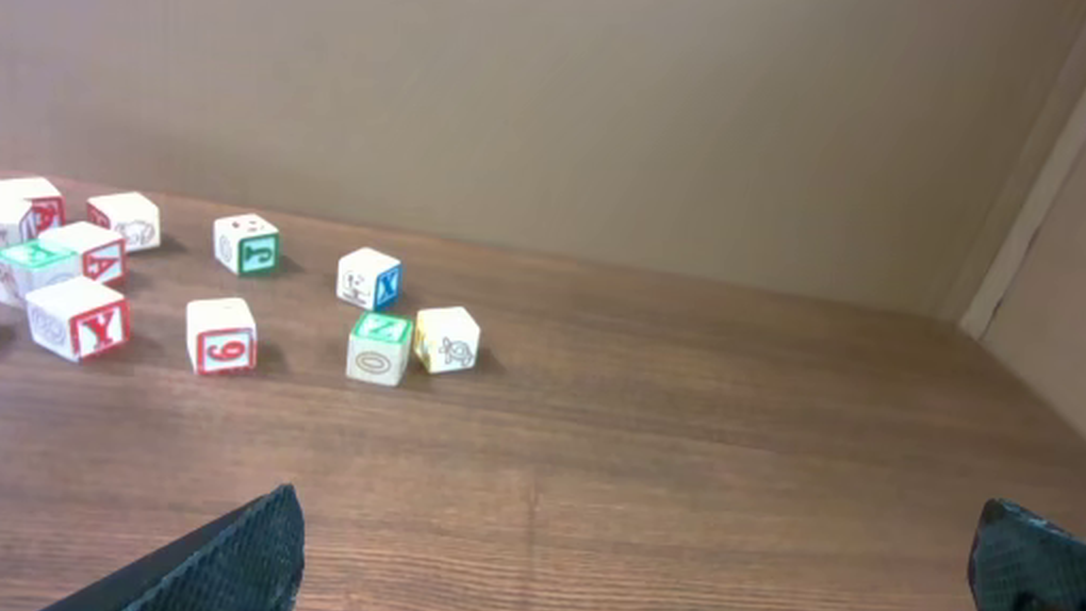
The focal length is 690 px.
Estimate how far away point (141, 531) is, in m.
0.283
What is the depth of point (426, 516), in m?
0.330
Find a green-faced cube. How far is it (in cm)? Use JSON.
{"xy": [382, 333], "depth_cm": 40.3}
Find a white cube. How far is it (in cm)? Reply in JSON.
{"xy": [75, 309], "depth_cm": 35.5}
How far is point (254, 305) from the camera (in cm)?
44.9
